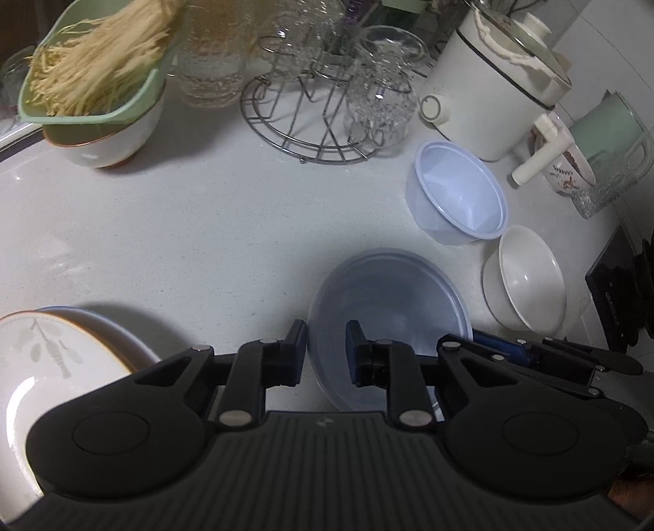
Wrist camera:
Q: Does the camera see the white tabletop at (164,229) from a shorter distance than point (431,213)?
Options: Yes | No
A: Yes
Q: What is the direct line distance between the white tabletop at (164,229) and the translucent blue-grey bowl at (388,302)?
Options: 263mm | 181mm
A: 181mm
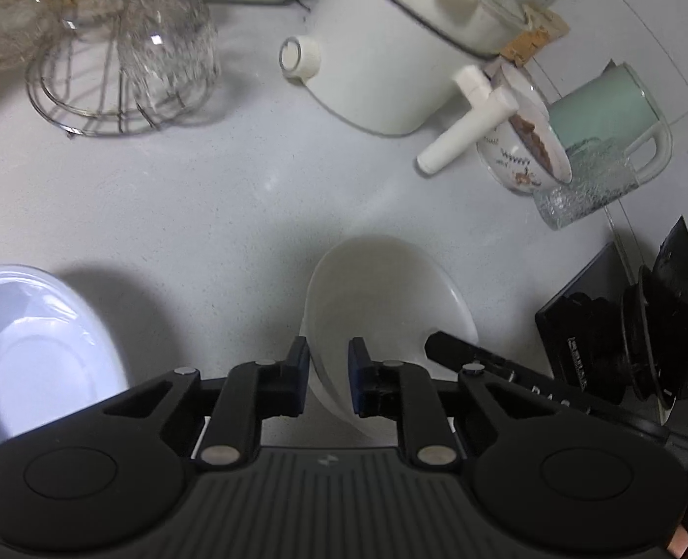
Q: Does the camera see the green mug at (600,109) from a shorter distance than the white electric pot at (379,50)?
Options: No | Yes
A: No
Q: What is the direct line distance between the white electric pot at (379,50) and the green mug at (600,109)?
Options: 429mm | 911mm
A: 429mm
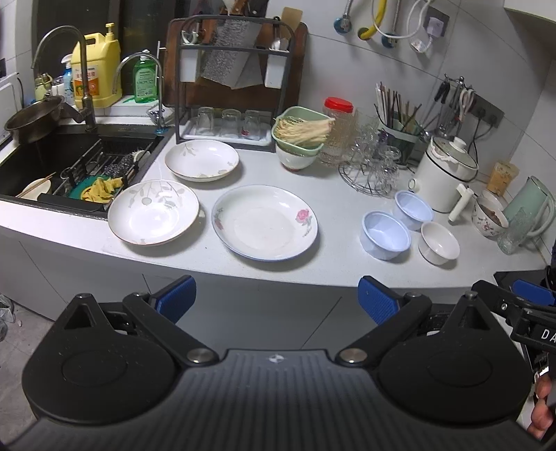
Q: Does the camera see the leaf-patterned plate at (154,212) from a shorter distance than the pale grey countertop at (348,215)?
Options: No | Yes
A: Yes
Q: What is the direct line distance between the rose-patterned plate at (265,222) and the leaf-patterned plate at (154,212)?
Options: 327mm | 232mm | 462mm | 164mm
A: 232mm
